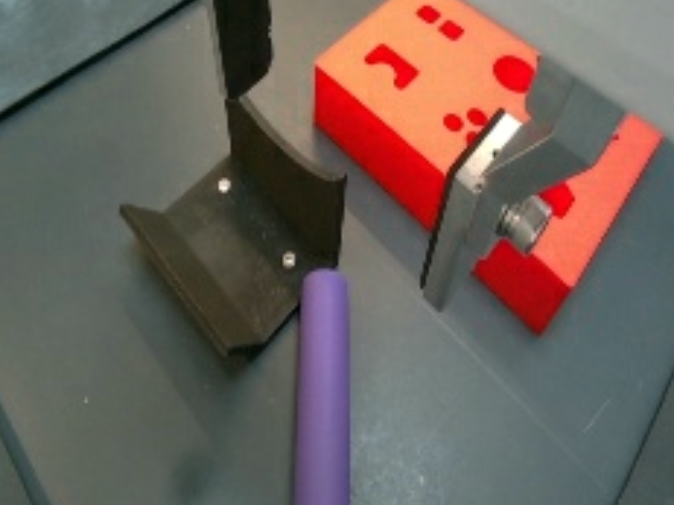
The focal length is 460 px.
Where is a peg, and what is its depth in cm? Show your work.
Pixel: (322, 433)
Edges: (296, 443), (348, 443)
Span in pixels = 348 - 296 = 52 px
Actual span ≈ 3.0 cm
Distance from the camera = focal length · actual span / span in pixels = 460 · 3.0 / 52 = 26.5 cm
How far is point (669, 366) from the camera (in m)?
0.31
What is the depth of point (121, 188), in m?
0.37
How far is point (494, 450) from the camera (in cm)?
28.6
